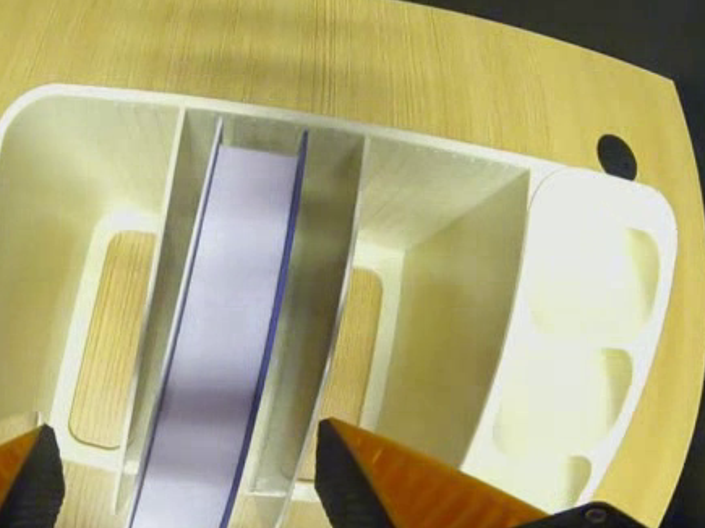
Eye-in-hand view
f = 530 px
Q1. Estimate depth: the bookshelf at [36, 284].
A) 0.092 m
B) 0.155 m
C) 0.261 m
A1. C

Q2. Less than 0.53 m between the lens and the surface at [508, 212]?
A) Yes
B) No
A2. A

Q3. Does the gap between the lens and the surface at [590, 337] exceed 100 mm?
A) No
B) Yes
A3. B

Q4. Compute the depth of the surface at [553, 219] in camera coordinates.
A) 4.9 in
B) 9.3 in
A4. B

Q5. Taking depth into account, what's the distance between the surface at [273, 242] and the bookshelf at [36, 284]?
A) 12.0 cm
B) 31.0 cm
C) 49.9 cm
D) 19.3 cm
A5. D

